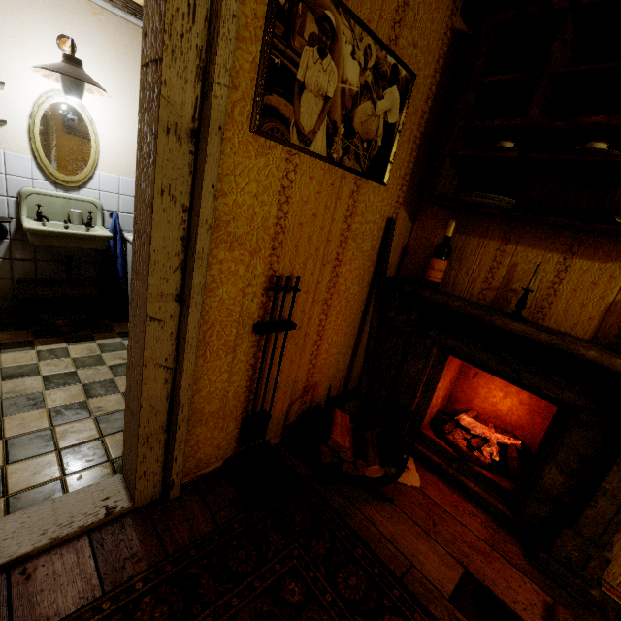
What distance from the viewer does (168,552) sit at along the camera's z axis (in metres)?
1.39

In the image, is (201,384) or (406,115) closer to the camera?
(201,384)

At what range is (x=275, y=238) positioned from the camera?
1.51 metres

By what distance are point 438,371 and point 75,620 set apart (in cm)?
222

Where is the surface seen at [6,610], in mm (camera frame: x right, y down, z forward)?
(-1081, 1067, 1104)

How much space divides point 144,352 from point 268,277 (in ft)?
2.14

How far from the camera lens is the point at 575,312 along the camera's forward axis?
1.68 meters

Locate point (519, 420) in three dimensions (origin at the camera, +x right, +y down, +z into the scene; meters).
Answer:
(1.57, 0.83, 2.33)

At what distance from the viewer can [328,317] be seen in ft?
6.68

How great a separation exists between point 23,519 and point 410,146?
2.78 meters

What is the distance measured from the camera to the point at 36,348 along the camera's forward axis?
2574 millimetres

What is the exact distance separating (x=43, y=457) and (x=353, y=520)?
1.73 meters

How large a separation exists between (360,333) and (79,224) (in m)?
2.89

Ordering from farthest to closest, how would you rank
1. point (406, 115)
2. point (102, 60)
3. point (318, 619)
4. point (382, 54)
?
point (102, 60)
point (406, 115)
point (382, 54)
point (318, 619)

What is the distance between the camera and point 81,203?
304cm

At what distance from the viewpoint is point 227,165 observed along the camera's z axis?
4.04ft

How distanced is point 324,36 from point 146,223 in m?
1.07

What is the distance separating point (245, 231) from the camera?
139 centimetres

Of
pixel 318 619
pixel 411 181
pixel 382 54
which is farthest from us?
pixel 411 181

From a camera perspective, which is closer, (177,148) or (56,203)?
(177,148)

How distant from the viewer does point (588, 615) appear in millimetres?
1527

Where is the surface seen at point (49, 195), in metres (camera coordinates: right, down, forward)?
(-2.40, -1.06, 2.86)

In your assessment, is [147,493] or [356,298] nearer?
[147,493]
